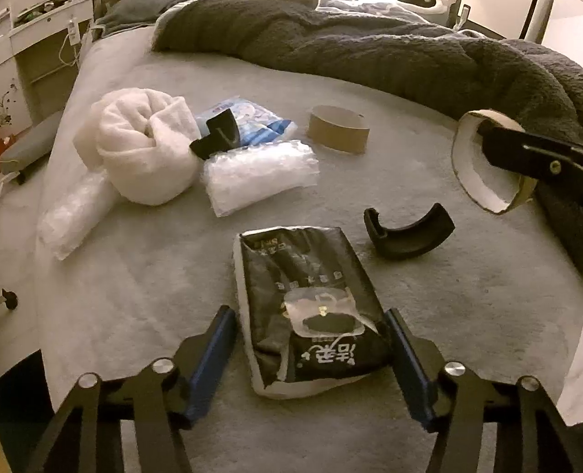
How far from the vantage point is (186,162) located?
0.479 ft

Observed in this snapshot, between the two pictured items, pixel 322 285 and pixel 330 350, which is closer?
pixel 330 350

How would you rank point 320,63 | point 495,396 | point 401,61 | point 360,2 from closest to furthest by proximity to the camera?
point 495,396, point 401,61, point 320,63, point 360,2

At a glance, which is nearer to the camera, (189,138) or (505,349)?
(505,349)

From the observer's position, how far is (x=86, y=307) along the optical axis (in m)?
0.115

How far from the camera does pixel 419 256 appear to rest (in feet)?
0.485

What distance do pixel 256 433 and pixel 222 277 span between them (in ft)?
0.243

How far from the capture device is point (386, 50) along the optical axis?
26.6 cm

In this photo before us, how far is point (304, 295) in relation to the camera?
10.7 centimetres

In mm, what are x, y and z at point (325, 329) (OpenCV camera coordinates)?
(12, 33, 96)

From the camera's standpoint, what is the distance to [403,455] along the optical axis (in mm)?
82

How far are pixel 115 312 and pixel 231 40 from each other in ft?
1.276

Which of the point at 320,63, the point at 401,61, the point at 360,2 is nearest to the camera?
the point at 401,61

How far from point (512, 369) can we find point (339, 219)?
0.446ft

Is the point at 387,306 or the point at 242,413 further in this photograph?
the point at 387,306

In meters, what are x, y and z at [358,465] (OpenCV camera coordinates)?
(0.025, 0.090, 0.080)

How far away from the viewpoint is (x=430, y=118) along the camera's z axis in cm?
26.8

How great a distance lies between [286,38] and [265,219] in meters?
0.302

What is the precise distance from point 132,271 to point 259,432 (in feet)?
0.328

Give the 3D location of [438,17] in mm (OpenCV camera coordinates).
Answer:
(889, -1388, 1164)

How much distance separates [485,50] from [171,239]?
0.367 m

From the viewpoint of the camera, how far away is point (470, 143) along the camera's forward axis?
0.383ft

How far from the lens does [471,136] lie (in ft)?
0.373
